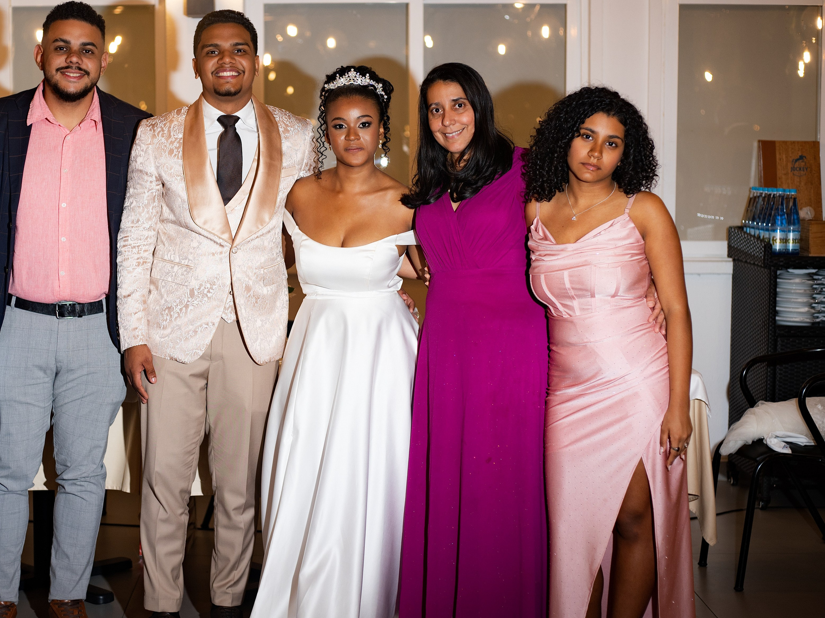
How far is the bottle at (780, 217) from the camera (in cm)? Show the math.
Endpoints: (778, 189), (781, 253)
Real size ~ 24.8 cm
Apparent size = sqrt((781 - 778)**2 + (253 - 189)**2) = 64 px
Focal length ~ 1500 px
Depth = focal length * real size / apparent size = 1500 * 24.8 / 64 = 581.2 cm
